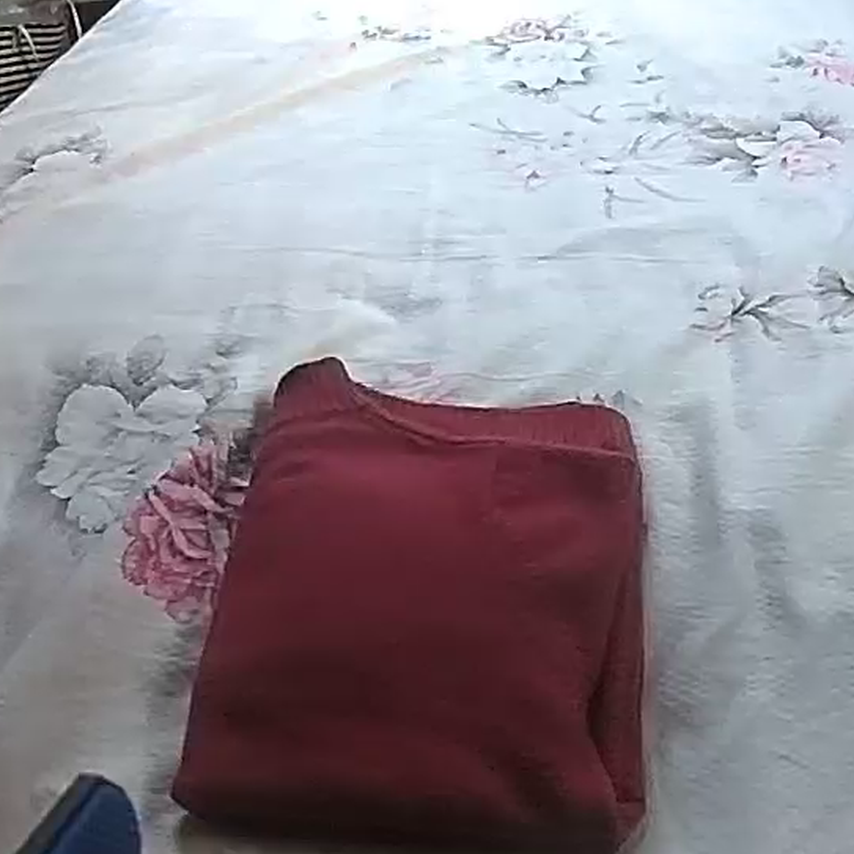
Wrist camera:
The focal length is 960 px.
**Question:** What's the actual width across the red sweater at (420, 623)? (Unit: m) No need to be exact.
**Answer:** 0.24 m

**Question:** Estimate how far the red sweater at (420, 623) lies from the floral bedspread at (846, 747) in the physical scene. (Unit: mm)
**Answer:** 239 mm

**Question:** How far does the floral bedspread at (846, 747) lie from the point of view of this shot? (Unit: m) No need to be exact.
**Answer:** 0.49 m

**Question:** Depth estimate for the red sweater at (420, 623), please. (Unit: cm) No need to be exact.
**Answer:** 49 cm

